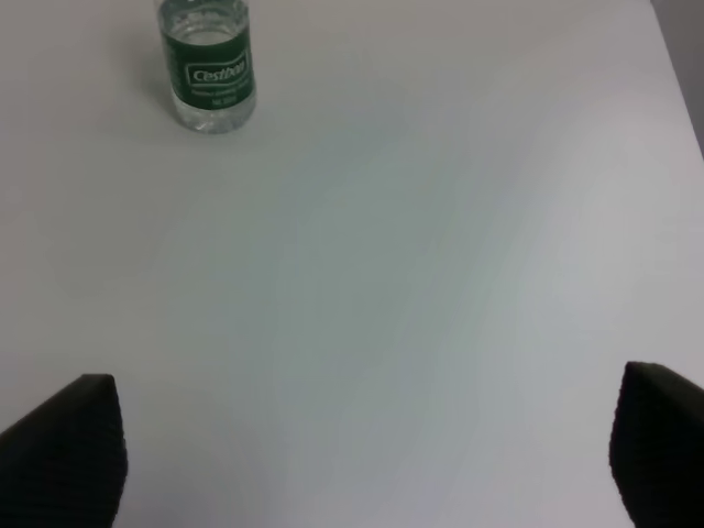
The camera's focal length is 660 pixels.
The gripper, to aim squarely at the bottle at pixel (204,32), must move in the image up.
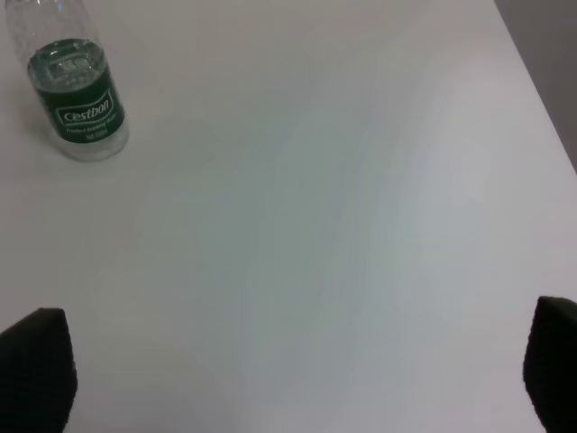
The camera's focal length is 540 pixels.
The gripper, to aim squarely at the bottle at pixel (52,32), must move in the image up.
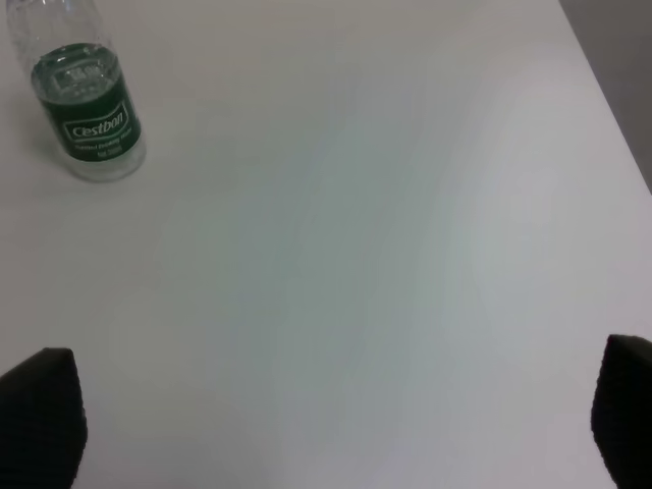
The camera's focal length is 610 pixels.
The gripper, to aim squarely at the bottle at pixel (62,43), must move in the image up.
